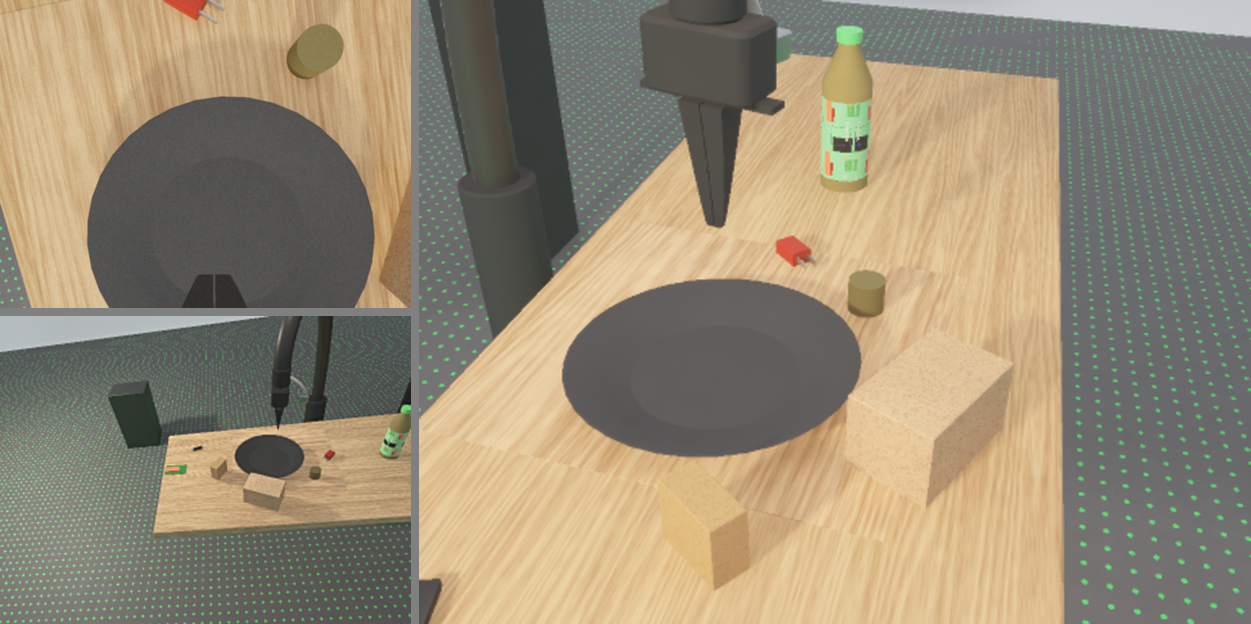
So how far away from us is the cylinder at x=314, y=51 in this picture? Roughly is fine. Write numbers in words.

Eight inches.

how far between the point at x=102, y=242 and the cylinder at x=314, y=51
Roughly is fine. Write numbers in words.

Ten inches.

Camera distance of the point at x=324, y=79? Roughly is fine. Write numbers in words.

Ten inches.

Range to the plate at x=230, y=210? Roughly is fine. Write numbers in words.

Ten inches.

Depth of the point at x=374, y=253 from the viewer? Roughly is fine. Write numbers in words.

Ten inches.

how far away is the point at x=60, y=17 from the camera in this shot
Roughly is fine. Write numbers in words.

Ten inches.

Tell me the distance between the camera and the point at x=250, y=107. Roughly is fine. Write numbers in words.

Nine inches.

Work out how far the point at x=92, y=201 is from the camera's viewpoint. Roughly is fine. Write numbers in words.

Nine inches.

